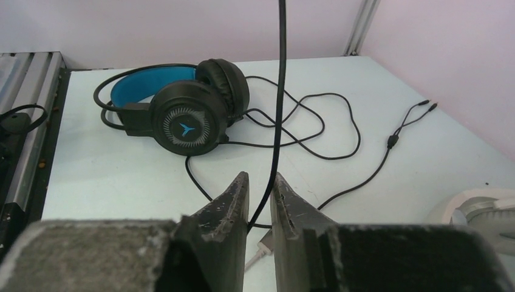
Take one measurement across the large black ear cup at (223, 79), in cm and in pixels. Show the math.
Actual span ≈ 8.6 cm
Edge pixels: (205, 60), (247, 106)
Span in the image = √((247 - 205)² + (106 - 60)²) = 62 px
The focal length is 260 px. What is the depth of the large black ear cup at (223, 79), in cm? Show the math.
Depth = focal length × actual span / span in the image = 260 × 8.6 / 62 = 36.1 cm
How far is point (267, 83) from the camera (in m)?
0.537
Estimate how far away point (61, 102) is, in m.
0.416
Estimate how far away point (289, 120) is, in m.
0.457
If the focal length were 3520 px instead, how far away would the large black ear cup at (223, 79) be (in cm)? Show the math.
Depth = focal length × actual span / span in the image = 3520 × 8.6 / 62 = 488.3 cm
